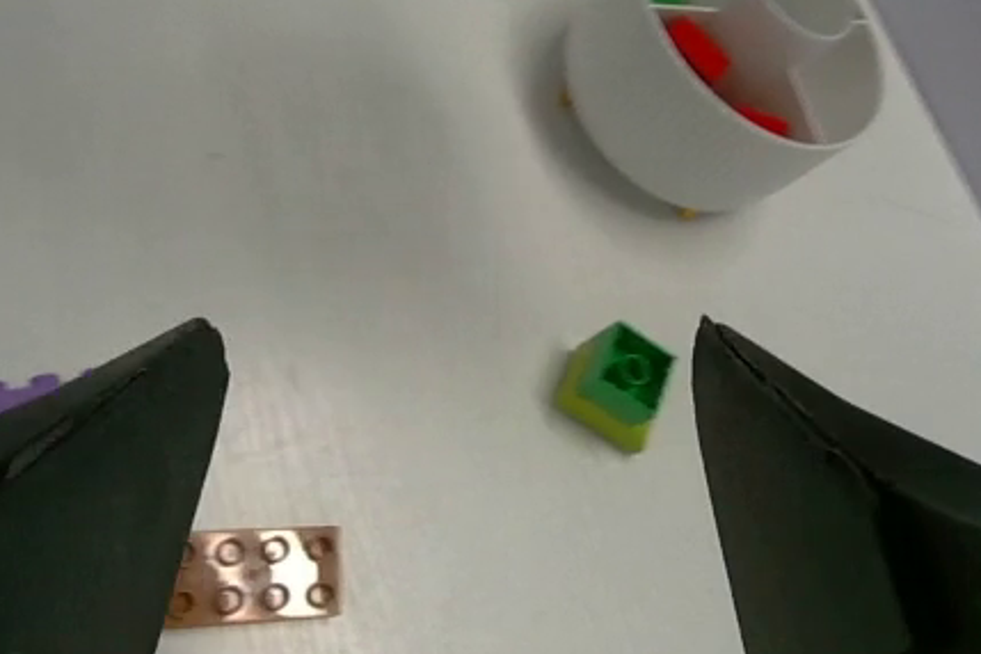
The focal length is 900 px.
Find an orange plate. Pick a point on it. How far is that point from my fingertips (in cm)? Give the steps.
Where the fingertips would meet: at (456, 344), depth ≈ 14.9 cm
Orange plate: at (254, 575), depth ≈ 31.9 cm
Ahead = object depth - fingertip depth = 31.9 - 14.9 = 17.0 cm
Right of the fingertips ≈ -8.0 cm
Down from the fingertips ≈ 10.2 cm
Total distance = √(ahead² + right² + down²) = √(17.0² + (-8.0)² + 10.2²) = 21.4 cm
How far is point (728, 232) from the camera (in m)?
0.50
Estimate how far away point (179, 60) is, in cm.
39.6
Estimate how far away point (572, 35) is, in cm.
45.3
